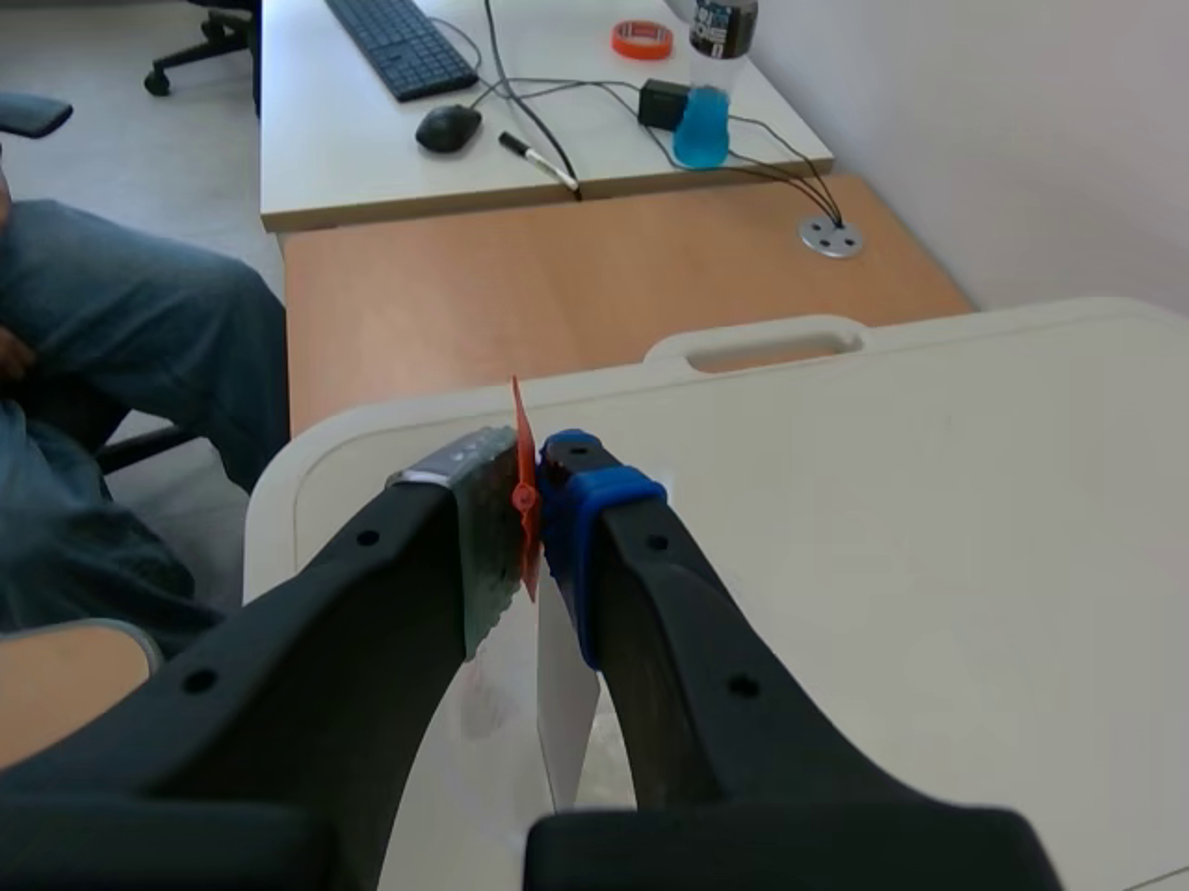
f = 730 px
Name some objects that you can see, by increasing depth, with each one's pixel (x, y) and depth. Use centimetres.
- clear plastic bottle: [721, 34]; 76.2 cm
- black computer mouse: [448, 129]; 85.7 cm
- black power adapter: [662, 103]; 90.3 cm
- black keyboard: [405, 49]; 99.3 cm
- office chair: [223, 34]; 226.1 cm

